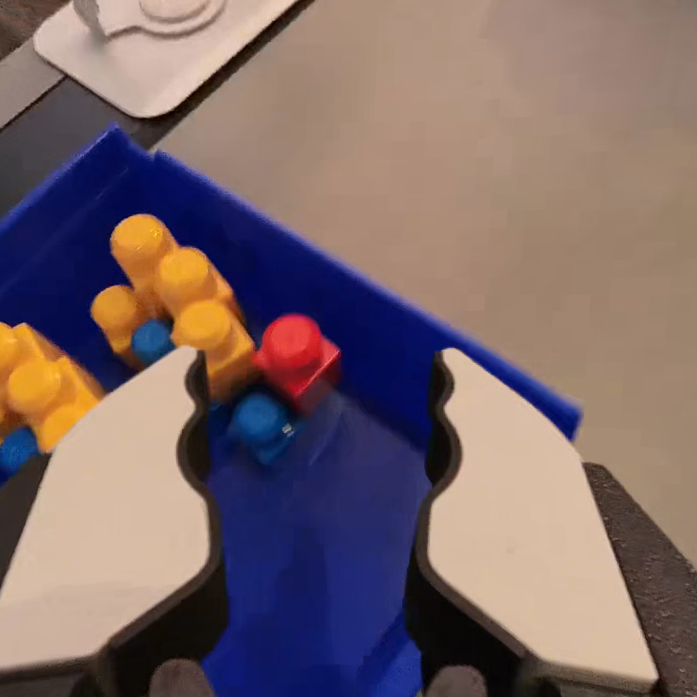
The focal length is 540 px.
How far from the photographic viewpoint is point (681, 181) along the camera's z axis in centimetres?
39.0

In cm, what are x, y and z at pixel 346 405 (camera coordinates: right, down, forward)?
(-0.2, 3.8, 32.9)

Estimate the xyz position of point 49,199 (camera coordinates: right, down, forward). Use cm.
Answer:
(-15.9, -7.6, 28.3)

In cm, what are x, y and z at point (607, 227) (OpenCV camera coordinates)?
(17.2, -7.8, 37.7)

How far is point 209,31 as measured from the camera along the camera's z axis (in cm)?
47.0

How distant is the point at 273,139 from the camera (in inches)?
16.59

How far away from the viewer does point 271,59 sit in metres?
0.46

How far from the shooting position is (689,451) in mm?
312

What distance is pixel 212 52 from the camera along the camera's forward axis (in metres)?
0.46

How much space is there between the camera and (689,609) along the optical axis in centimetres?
6.8

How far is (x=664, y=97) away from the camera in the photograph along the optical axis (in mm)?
422

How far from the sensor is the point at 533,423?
102 millimetres
